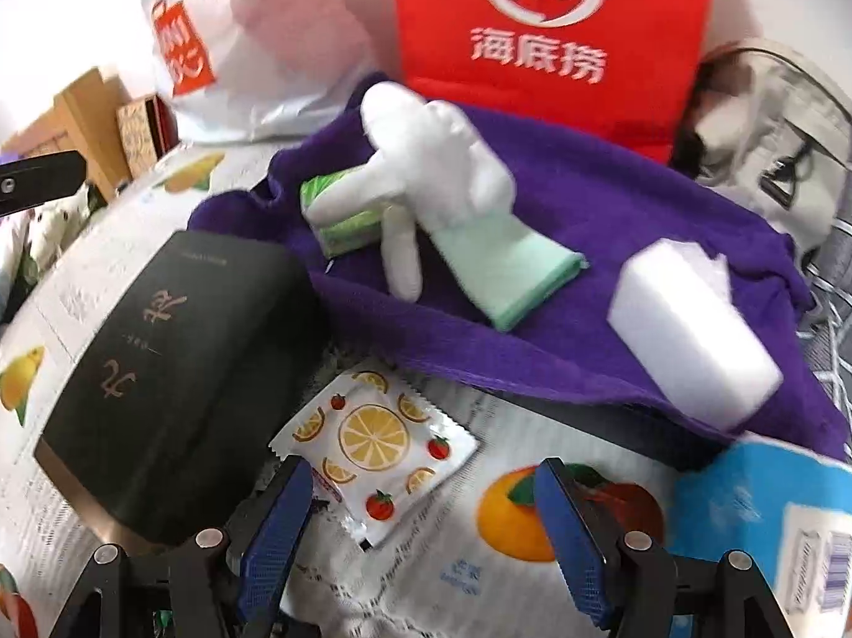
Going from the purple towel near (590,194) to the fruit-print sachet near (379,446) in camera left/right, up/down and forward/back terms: 14 centimetres left, 15 centimetres down and 8 centimetres back.
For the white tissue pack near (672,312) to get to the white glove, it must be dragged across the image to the left.
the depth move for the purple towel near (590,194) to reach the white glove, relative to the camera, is closer
